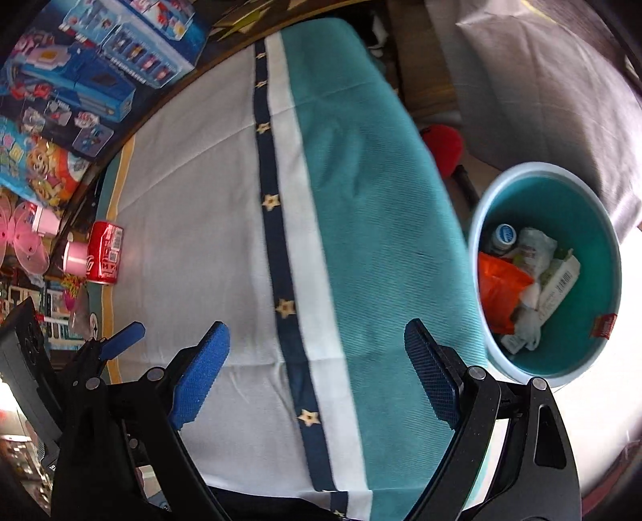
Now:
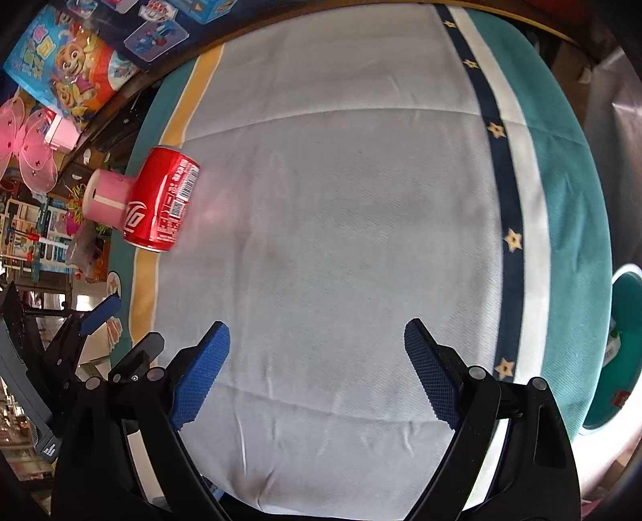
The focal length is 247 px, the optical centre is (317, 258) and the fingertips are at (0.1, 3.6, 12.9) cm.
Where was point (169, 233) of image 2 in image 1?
[110, 271]
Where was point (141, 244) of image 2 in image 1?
[95, 280]
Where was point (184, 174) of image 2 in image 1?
[112, 234]
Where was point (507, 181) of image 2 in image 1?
[269, 160]
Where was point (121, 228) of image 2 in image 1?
[85, 275]
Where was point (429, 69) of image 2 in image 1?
[230, 107]
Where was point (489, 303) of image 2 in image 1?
[255, 256]
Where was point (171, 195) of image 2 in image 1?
[107, 248]
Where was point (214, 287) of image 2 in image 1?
[134, 301]
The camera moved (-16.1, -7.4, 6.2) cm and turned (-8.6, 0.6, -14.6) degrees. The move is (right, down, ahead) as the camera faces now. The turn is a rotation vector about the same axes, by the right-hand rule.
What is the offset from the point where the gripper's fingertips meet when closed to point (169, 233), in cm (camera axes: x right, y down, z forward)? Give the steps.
Match in image 1: (110, 271)
Lens distortion: too large to triangulate
Depth by eye ≈ 19.8 cm
Right of the camera ≈ -13.6 cm
Down from the camera ≈ -2.3 cm
Offset = (right, down, depth) − fingertips = (-13.6, -2.3, 19.8) − (0.1, 3.6, 12.9) = (-13.7, -5.9, 6.9) cm
Would closing now pinch that exact spot? no
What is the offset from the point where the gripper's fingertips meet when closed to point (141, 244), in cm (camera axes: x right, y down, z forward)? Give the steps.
Match in image 1: (95, 280)
Lens distortion: too large to triangulate
Depth by eye ≈ 17.5 cm
Right of the camera ≈ -15.4 cm
Down from the camera ≈ -1.2 cm
Offset = (right, down, depth) − fingertips = (-15.4, -1.2, 17.5) − (0.1, 3.6, 12.9) = (-15.5, -4.8, 4.6) cm
Would closing now pinch that exact spot? no
